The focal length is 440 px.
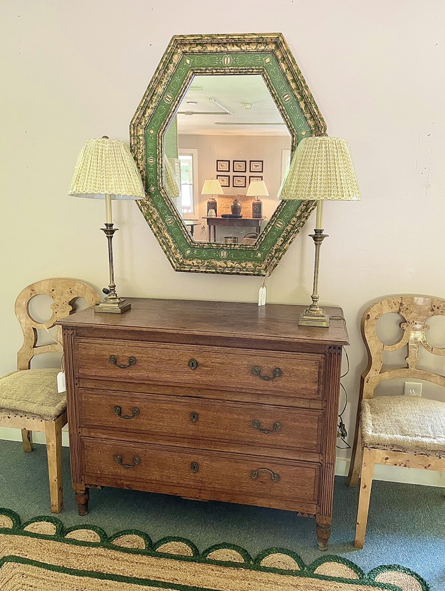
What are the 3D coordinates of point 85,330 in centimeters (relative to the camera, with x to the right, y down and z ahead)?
(-55, 14, 178)

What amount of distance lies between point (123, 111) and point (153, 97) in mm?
181

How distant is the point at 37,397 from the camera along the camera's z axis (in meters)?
1.95

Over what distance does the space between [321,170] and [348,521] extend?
1476 millimetres

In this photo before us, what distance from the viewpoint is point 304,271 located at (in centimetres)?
210

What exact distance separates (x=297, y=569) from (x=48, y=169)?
2115 mm

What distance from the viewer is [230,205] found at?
202 cm

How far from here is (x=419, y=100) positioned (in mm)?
1882

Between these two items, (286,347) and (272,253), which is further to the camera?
(272,253)

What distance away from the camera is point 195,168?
203cm

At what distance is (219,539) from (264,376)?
2.33 feet

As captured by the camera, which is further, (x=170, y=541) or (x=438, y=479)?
(x=438, y=479)

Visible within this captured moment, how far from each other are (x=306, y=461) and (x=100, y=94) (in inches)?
74.3

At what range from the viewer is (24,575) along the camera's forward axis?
1594mm

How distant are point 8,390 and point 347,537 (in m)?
1.58

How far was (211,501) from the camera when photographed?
6.63 feet

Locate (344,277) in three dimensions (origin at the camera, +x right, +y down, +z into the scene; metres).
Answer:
(0.57, -0.08, 2.07)

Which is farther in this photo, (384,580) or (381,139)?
(381,139)

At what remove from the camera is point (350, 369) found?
2.16 metres

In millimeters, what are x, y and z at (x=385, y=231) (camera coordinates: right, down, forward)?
(738, -292, 2003)

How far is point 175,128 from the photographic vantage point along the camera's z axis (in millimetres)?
2031
